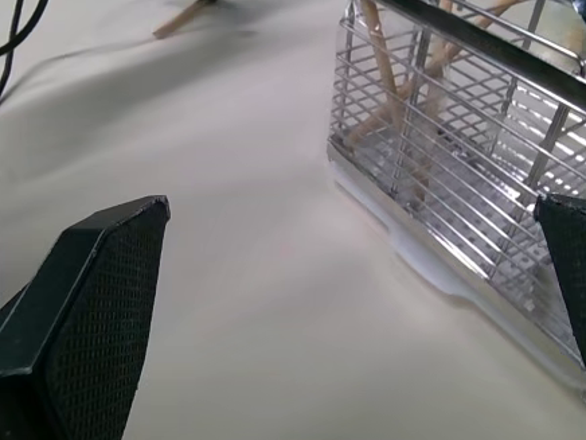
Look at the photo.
Say which is more distant from the camera: the spot at (78,244) or the spot at (458,394).
Answer:
spot at (458,394)
From where this photo was taken, how far away is the spot at (223,189), in cm?
Answer:
34.5
Tell me whether the spot at (264,53) is closer to the camera than the spot at (527,404).
Answer:
No
